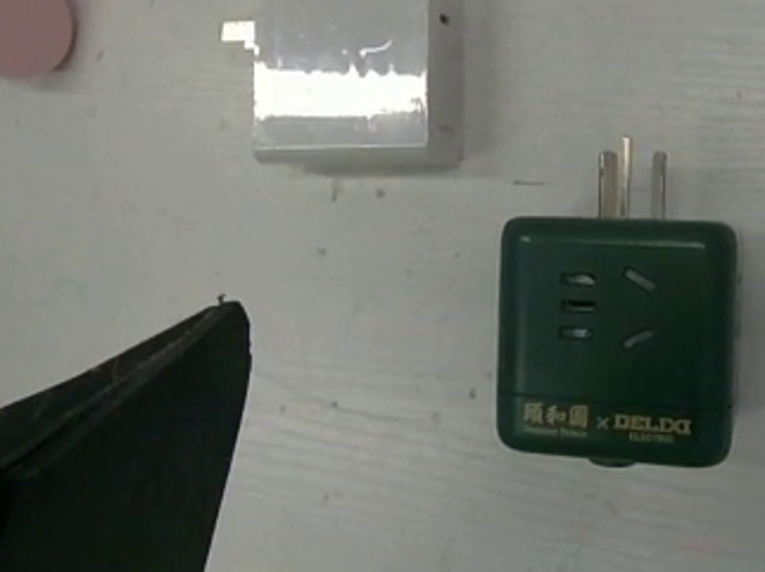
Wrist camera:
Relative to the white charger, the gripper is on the right.
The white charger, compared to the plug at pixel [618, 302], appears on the left side in the image.
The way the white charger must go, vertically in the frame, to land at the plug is down.
